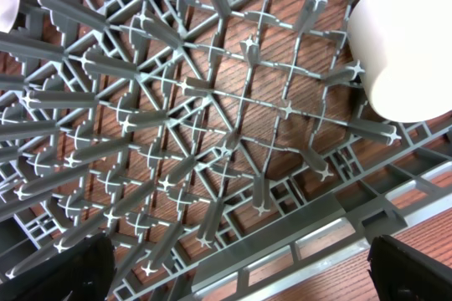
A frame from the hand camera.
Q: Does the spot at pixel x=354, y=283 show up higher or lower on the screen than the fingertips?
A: lower
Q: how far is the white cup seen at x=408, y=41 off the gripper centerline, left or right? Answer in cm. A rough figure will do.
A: right by 10 centimeters
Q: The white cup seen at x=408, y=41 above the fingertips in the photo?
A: yes
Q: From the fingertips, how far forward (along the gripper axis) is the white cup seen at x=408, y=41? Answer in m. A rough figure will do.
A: 0.10 meters
